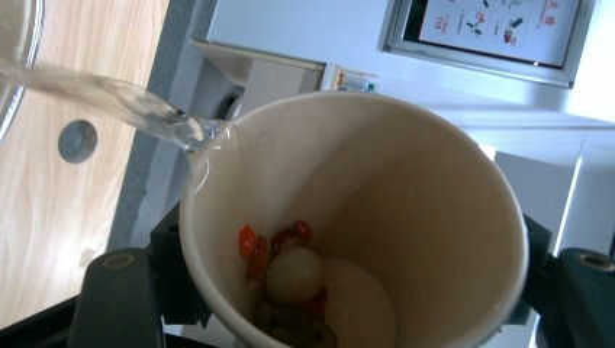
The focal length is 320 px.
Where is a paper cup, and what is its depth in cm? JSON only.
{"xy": [354, 218], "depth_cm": 13.3}
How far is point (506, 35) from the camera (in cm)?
130.7
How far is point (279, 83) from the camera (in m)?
1.484
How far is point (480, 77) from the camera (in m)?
1.332
